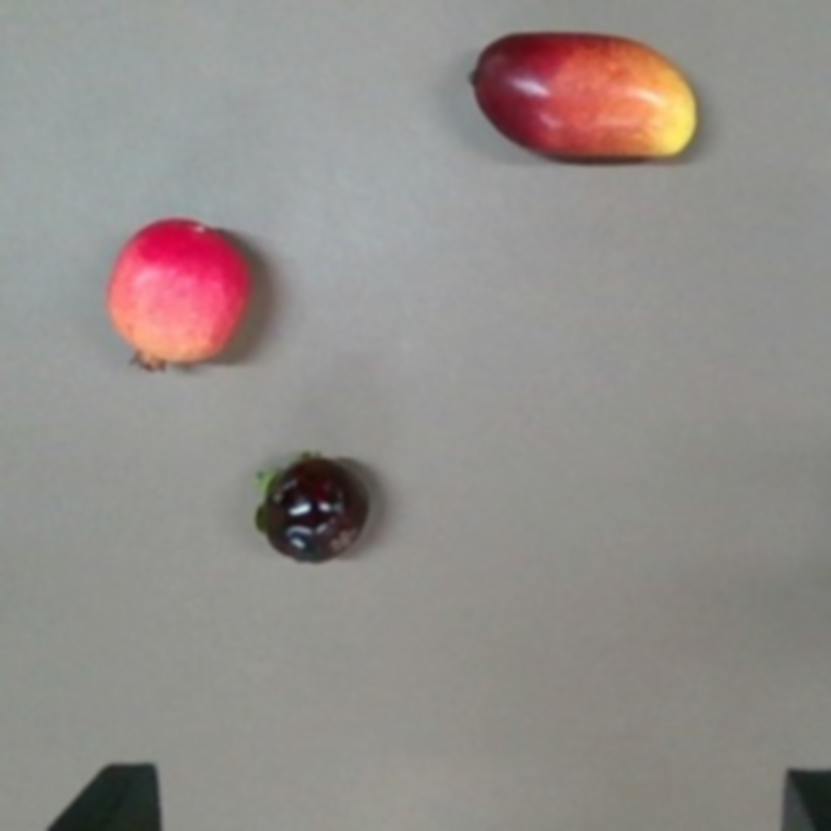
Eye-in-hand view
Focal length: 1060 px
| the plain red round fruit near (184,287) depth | 56.7 cm |
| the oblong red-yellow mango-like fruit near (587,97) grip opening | 6.6 cm |
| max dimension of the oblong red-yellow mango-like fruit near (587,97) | 11.9 cm |
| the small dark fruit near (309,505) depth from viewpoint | 59.3 cm |
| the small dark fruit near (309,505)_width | 6.0 cm |
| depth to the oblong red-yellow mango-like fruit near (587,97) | 55.4 cm |
